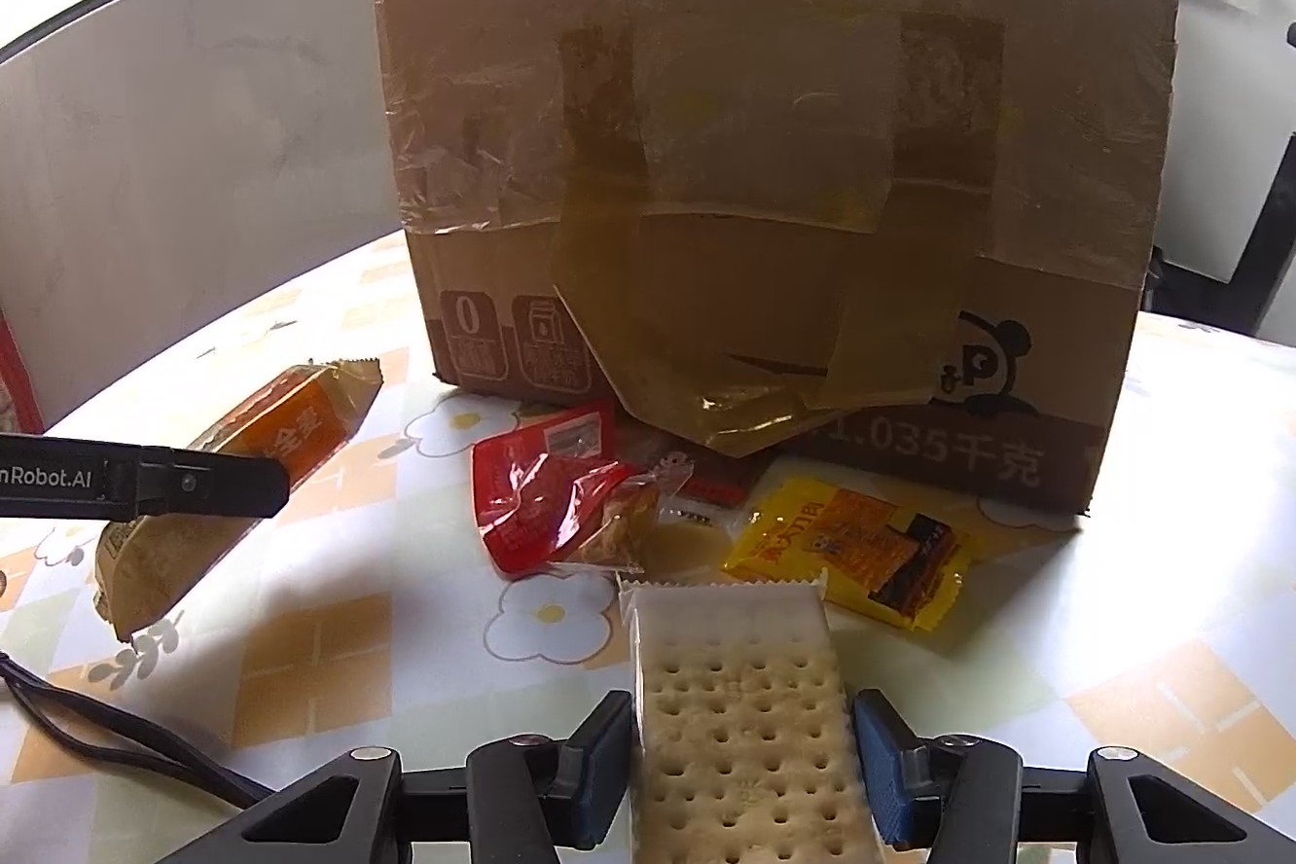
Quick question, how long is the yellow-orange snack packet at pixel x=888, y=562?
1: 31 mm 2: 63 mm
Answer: 2
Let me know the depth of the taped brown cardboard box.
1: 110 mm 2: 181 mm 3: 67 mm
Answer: 2
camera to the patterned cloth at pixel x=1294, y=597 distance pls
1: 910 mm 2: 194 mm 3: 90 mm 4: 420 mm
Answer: 2
